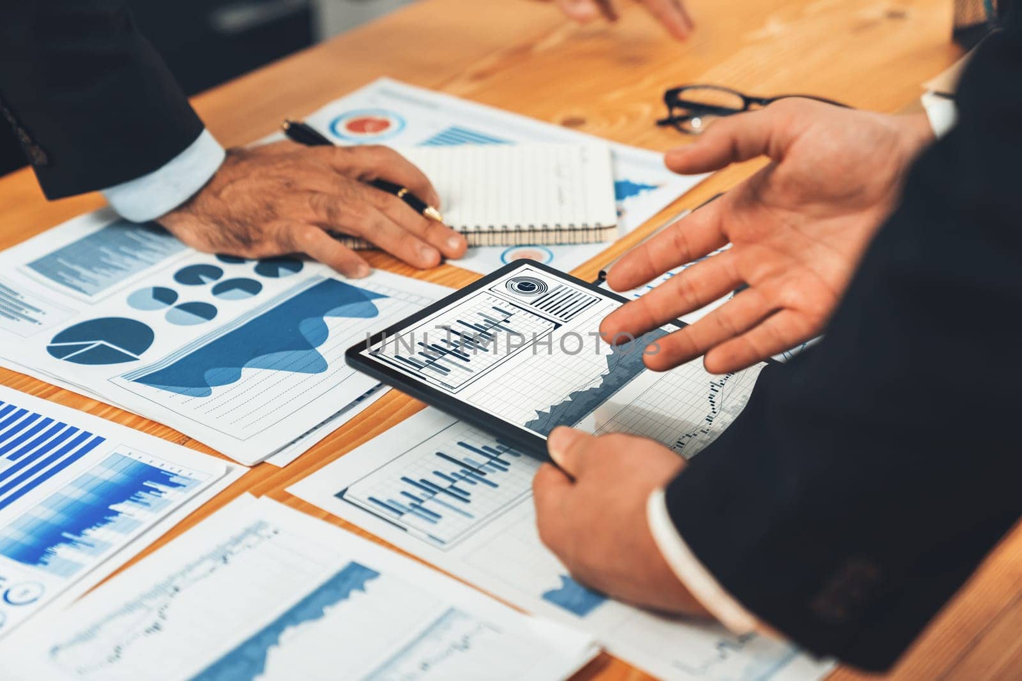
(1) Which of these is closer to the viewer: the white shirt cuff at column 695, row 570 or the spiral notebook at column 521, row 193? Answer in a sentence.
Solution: Of the white shirt cuff at column 695, row 570 and the spiral notebook at column 521, row 193, the shallower in depth is the white shirt cuff.
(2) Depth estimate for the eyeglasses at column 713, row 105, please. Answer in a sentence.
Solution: The z-distance from the camera to the eyeglasses at column 713, row 105 is 109.6 cm.
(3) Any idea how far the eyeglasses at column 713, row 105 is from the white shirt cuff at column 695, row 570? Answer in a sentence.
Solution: The segment joining the eyeglasses at column 713, row 105 and the white shirt cuff at column 695, row 570 has a length of 50.9 cm.
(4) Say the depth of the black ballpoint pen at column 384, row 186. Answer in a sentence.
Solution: Seen from the camera, the black ballpoint pen at column 384, row 186 lies at a depth of 97.5 cm.
